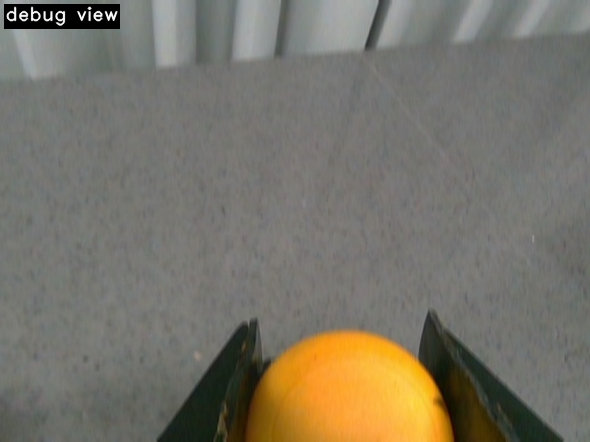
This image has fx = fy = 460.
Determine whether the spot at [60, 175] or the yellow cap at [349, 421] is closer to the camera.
Looks like the yellow cap at [349, 421].
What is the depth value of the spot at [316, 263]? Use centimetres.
I'd say 33.8 cm.
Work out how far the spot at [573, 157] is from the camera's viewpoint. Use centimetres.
Somewhere near 49.3 cm.
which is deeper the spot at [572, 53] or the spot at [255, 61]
The spot at [572, 53] sits farther back.
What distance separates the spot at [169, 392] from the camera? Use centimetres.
25.8 cm or so.
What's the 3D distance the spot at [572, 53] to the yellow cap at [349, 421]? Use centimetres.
Approximately 76.6 cm.
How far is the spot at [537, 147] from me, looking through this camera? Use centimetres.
The depth is 49.3 cm.
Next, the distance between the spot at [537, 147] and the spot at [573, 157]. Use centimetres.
I'd say 4.0 cm.
